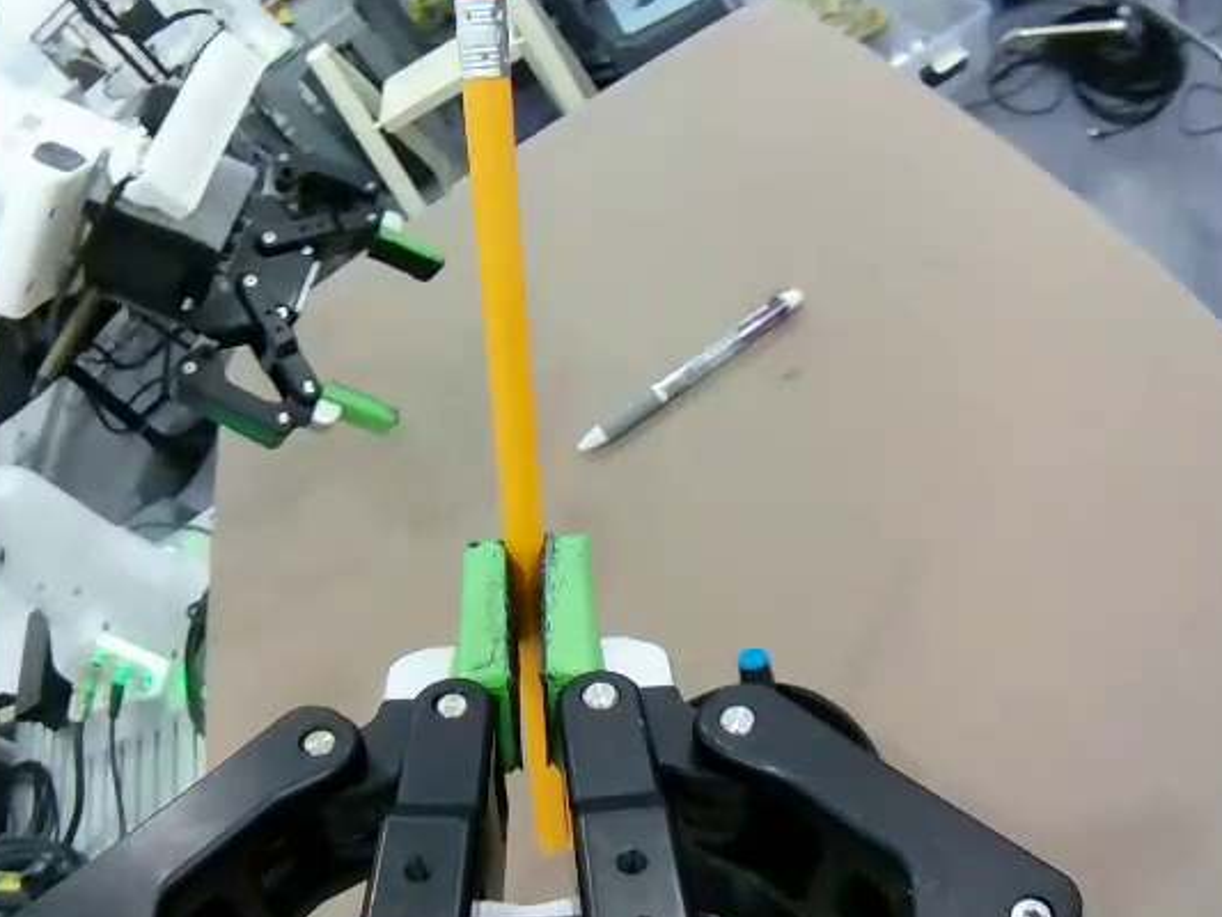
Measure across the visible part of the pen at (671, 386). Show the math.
True span ≈ 14.0 cm
Endpoints: (582, 451), (799, 294)
Span in the image = √((799 - 582)² + (451 - 294)²) = 268 px
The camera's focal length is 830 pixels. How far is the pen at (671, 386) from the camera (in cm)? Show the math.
Depth = focal length · true span / span in the image = 830 · 14.0 / 268 = 43.4 cm
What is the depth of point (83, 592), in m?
0.672
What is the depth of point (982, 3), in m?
1.443
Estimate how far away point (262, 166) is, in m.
0.381
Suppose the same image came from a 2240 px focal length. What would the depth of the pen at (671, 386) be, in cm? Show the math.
Depth = focal length · true span / span in the image = 2240 · 14.0 / 268 = 117.0 cm
